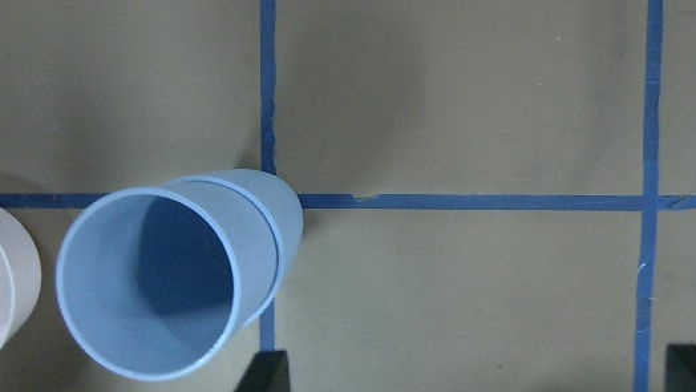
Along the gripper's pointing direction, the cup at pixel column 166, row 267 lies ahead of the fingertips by 15.3 centimeters.
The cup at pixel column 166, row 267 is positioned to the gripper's left.
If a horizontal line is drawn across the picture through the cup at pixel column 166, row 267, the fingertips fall below it.
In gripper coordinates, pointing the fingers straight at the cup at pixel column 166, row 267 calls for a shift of 14.7 centimeters left and 2.4 centimeters down.
